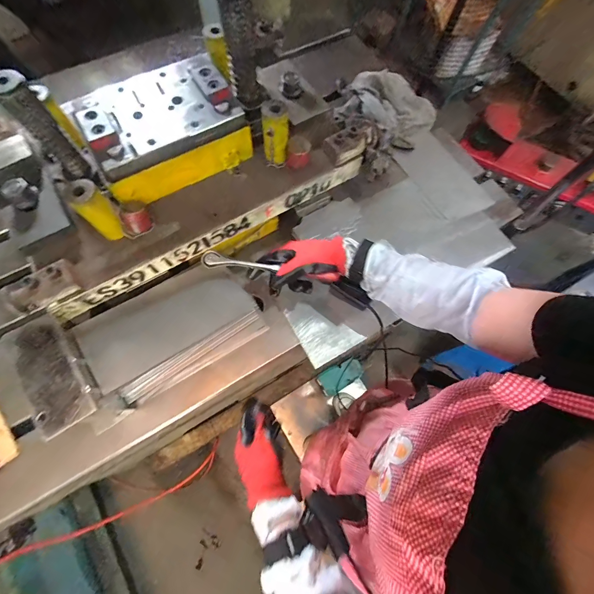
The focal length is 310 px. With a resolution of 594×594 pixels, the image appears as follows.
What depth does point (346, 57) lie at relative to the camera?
0.868 metres

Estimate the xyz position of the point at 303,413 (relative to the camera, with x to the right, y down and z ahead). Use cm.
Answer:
(2.9, 48.8, 130.1)

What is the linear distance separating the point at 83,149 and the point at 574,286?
65.10 inches

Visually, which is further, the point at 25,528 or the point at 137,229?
the point at 25,528

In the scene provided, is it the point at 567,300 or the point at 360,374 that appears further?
the point at 360,374

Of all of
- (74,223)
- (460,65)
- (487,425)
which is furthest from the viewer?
(460,65)

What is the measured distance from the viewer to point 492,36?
1769 millimetres

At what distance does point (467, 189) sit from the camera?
71.3 centimetres

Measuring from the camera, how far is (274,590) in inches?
13.20

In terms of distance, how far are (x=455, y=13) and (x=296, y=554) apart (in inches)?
98.33

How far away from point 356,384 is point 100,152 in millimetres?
1301

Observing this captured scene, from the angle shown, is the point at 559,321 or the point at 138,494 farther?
the point at 138,494

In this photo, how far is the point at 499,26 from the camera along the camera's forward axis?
66.22 inches

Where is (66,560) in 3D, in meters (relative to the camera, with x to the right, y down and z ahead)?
(-0.784, 0.895, 1.057)

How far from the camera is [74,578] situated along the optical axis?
1.055 m

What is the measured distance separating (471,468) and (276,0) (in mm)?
1128

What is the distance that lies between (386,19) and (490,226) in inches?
89.78

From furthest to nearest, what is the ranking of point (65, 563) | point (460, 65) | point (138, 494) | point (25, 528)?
point (460, 65) > point (138, 494) > point (65, 563) > point (25, 528)

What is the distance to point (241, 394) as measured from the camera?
126.8 cm

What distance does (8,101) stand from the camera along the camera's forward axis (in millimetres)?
372

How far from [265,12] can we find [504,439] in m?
1.130

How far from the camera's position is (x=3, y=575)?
0.798 m

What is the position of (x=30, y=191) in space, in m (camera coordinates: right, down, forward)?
(-0.416, -0.164, 0.485)
